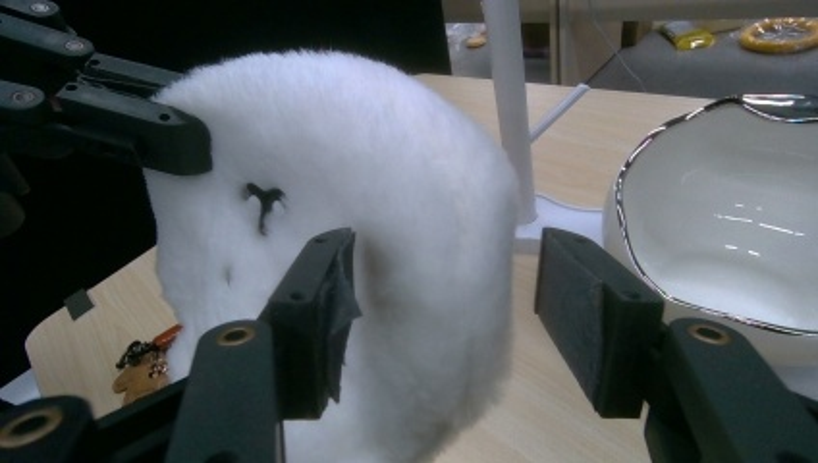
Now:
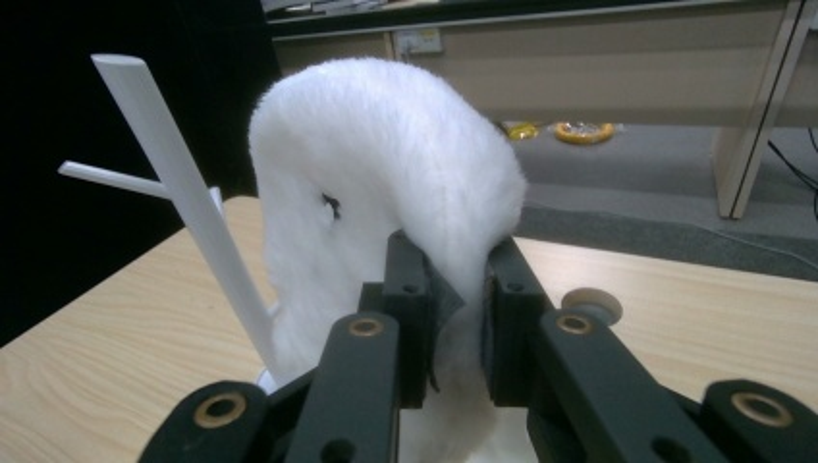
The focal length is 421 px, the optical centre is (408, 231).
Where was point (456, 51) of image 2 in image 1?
out of view
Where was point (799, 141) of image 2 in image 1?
out of view
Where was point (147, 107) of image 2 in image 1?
out of view
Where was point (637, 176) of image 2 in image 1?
out of view
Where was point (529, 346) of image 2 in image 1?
on the gripper
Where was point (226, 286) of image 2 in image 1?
[507, 99]
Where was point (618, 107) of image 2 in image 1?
out of view
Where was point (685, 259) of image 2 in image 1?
out of view
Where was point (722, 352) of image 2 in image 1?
out of view
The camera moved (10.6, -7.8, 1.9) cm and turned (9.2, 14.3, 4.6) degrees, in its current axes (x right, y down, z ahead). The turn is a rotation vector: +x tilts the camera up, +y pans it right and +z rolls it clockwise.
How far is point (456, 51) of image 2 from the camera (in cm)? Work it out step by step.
In image 1: out of view, so can't triangulate
Depth by eye ≈ 149.2 cm
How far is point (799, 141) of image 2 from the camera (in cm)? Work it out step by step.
In image 1: out of view, so can't triangulate
Depth by eye ≈ 161.7 cm
